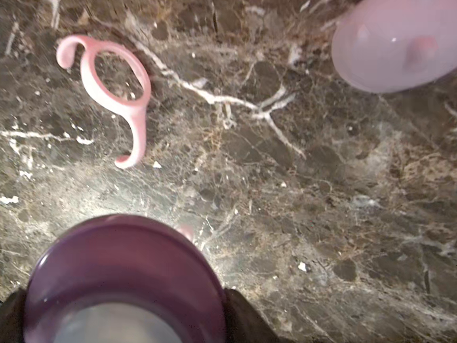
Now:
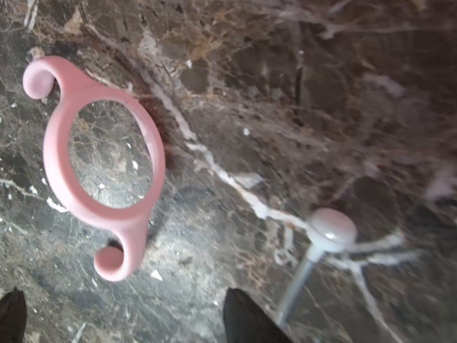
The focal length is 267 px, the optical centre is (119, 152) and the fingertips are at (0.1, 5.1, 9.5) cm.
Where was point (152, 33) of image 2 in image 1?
[132, 13]
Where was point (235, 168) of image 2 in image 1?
[191, 78]
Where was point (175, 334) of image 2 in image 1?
[175, 203]
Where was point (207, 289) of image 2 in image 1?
[189, 162]
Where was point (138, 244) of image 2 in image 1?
[142, 130]
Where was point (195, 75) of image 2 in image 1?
[160, 30]
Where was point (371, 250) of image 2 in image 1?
[272, 102]
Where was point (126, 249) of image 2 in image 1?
[135, 132]
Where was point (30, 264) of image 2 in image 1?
[68, 192]
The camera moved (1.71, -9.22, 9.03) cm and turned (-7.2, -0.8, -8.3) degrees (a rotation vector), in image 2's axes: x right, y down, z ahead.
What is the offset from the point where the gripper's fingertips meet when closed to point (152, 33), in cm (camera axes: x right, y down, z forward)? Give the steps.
Same point in image 1: (132, 13)
Lens distortion: small, but non-square pixels can throw off triangulation
Depth by eye ≈ 15.3 cm
Right of the camera ≈ 1.9 cm
Down from the camera ≈ -6.3 cm
From the fingertips = (right, down, depth) − fingertips = (1.9, -6.3, 15.3) − (0.1, 5.1, 9.5) = (1.8, -11.4, 5.8) cm
Between the fingers? no
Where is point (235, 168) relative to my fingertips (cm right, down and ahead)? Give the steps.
Same point in image 1: (191, 78)
Lens distortion: small, but non-square pixels can throw off triangulation
Depth by eye ≈ 14.7 cm
Right of the camera = (x − centre x) × depth / focal length = (235 − 119) × 14.7 / 267 = 6.4 cm
Down from the camera = (y − centre y) × depth / focal length = (168 − 152) × 14.7 / 267 = 0.9 cm
From the fingertips = (right, down, depth) − fingertips = (6.4, 0.9, 14.7) − (0.1, 5.1, 9.5) = (6.3, -4.2, 5.2) cm
Between the fingers? no
